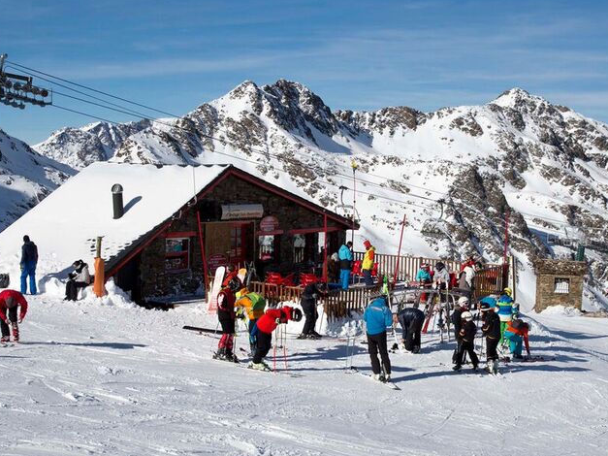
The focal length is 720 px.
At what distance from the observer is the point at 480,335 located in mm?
18379

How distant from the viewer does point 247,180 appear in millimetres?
24356

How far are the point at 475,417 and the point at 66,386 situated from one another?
6422 millimetres

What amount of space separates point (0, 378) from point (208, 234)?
42.7 ft

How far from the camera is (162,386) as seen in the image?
11496mm

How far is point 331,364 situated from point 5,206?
194 feet

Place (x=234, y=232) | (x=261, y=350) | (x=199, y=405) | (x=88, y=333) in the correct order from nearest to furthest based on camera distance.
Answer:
(x=199, y=405) < (x=261, y=350) < (x=88, y=333) < (x=234, y=232)

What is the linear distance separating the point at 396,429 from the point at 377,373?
2868 millimetres

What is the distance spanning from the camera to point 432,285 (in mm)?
20798

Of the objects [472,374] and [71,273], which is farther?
[71,273]

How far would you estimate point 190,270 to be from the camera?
2292 cm

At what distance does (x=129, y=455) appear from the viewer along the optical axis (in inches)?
313

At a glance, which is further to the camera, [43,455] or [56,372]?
[56,372]

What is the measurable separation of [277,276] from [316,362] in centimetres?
527

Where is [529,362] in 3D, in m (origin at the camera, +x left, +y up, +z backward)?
(-5.17, -3.08, -16.15)

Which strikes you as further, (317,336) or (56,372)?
(317,336)

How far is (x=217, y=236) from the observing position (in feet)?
78.9

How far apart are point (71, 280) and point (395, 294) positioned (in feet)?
29.1

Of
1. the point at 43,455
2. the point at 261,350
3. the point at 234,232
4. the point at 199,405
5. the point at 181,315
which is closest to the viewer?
the point at 43,455

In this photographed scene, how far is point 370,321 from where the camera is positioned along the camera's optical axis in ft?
42.4

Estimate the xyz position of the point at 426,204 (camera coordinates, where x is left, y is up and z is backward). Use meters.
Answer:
(-13.24, 2.56, -77.12)

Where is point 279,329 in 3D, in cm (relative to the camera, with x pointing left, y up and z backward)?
(58, -248, -1761)

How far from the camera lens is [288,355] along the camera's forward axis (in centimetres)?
1528
